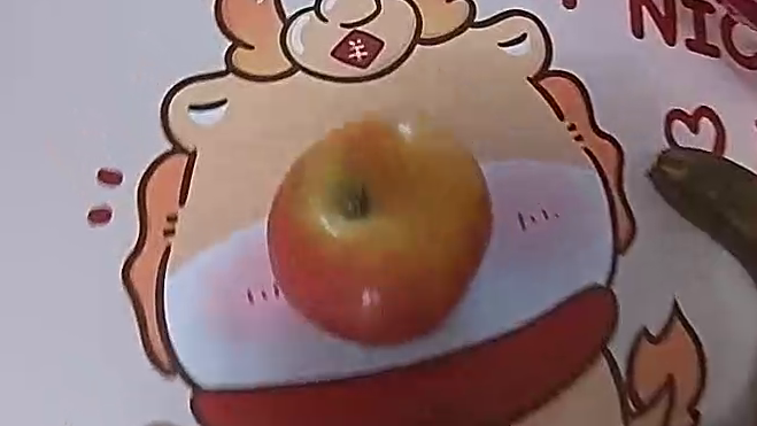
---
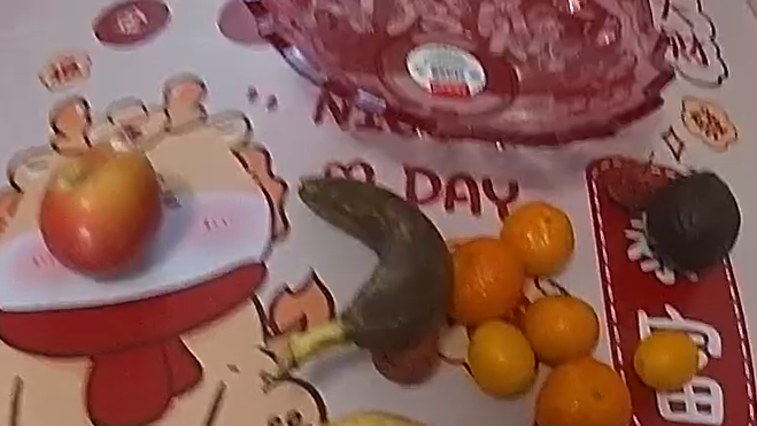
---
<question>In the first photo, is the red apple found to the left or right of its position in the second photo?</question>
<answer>right</answer>
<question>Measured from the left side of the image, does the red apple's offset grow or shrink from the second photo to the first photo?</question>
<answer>grow</answer>
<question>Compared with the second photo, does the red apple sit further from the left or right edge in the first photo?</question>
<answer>left</answer>
